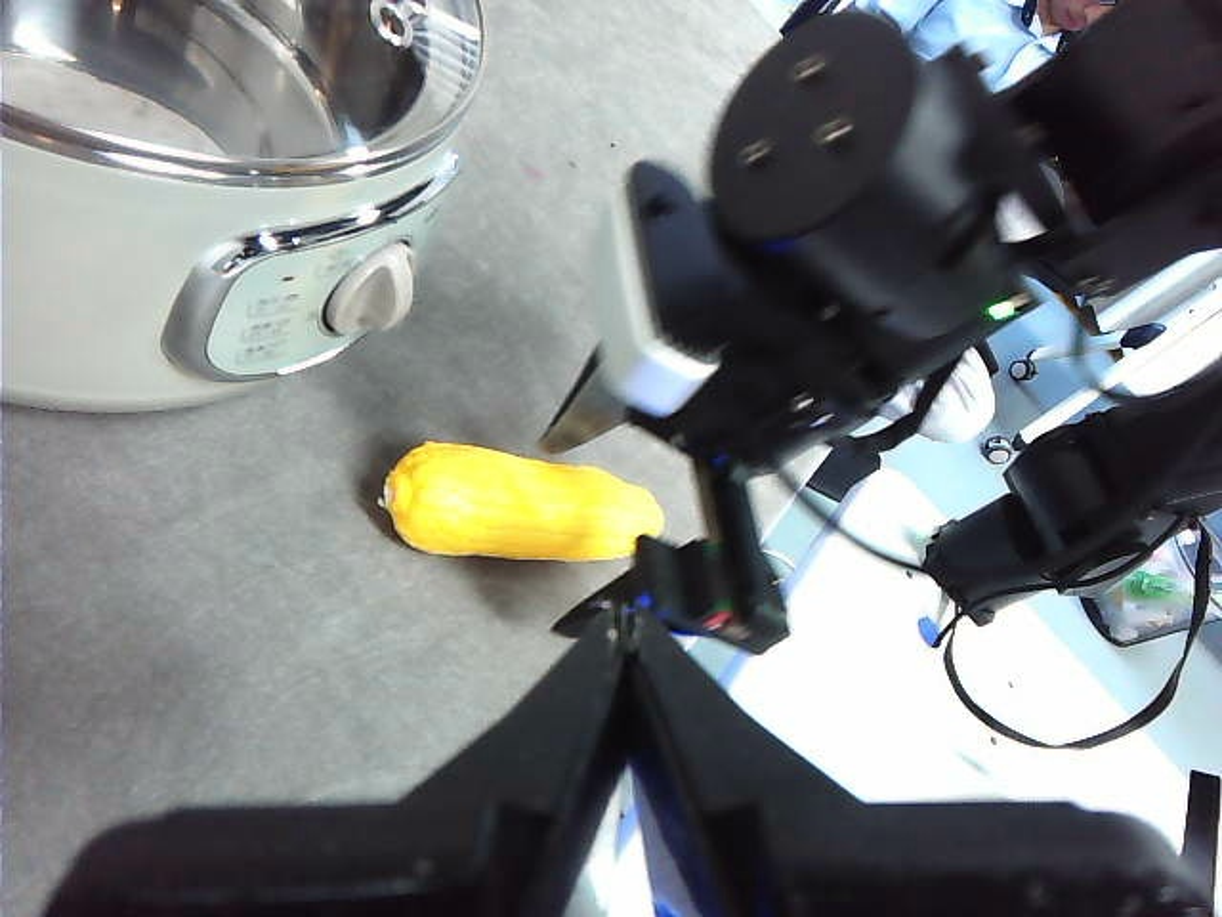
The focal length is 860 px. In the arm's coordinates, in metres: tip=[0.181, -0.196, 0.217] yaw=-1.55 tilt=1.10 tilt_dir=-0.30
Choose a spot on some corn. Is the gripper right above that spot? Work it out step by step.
Corn: at (518, 505)
Going straight down, the gripper lands at: (291, 888)
Error right in the picture ≈ 0.051 m
Error up in the picture ≈ 0.141 m
Picture right, in the arm's axes = (cos(yaw), sin(yaw)) = (cos(-1.55), sin(-1.55)) = (0.021, -1.000)
Picture up, in the arm's axes = (-sin(yaw), cos(yaw)) = (1.000, 0.021)
Move = error right · picture right + error up · picture up = 0.051 · (0.021, -1.000) + 0.141 · (1.000, 0.021) = (0.142, -0.048) m
New position = tip + move = (0.181, -0.196) + (0.142, -0.048) = (0.323, -0.244) m
Length of the move = √(0.142² + (-0.048)²) = 0.150 m
Lined up (within 0.02 m)? 0.150 ≥ 0.02, so no
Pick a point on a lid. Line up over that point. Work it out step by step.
Lid: at (231, 79)
Going straight down, the gripper lands at: (291, 888)
Error right in the picture ≈ -0.105 m
Error up in the picture ≈ 0.303 m
Picture right, in the arm's axes = (cos(yaw), sin(yaw)) = (cos(-1.55), sin(-1.55)) = (0.021, -1.000)
Picture up, in the arm's axes = (-sin(yaw), cos(yaw)) = (1.000, 0.021)
Move = error right · picture right + error up · picture up = -0.105 · (0.021, -1.000) + 0.303 · (1.000, 0.021) = (0.301, 0.111) m
New position = tip + move = (0.181, -0.196) + (0.301, 0.111) = (0.482, -0.085) m
Length of the move = √(0.301² + 0.111²) = 0.321 m
Lined up before moving (within 0.02 m)? 0.321 ≥ 0.02, so no
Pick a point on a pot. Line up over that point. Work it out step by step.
Pot: at (231, 287)
Going straight down, the gripper lands at: (291, 888)
Error right in the picture ≈ -0.072 m
Error up in the picture ≈ 0.136 m
Picture right, in the arm's axes = (cos(yaw), sin(yaw)) = (cos(-1.55), sin(-1.55)) = (0.021, -1.000)
Picture up, in the arm's axes = (-sin(yaw), cos(yaw)) = (1.000, 0.021)
Move = error right · picture right + error up · picture up = -0.072 · (0.021, -1.000) + 0.136 · (1.000, 0.021) = (0.134, 0.075) m
New position = tip + move = (0.181, -0.196) + (0.134, 0.075) = (0.315, -0.121) m
Length of the move = √(0.134² + 0.075²) = 0.154 m
Lined up before moving (within 0.02 m)? 0.154 ≥ 0.02, so no
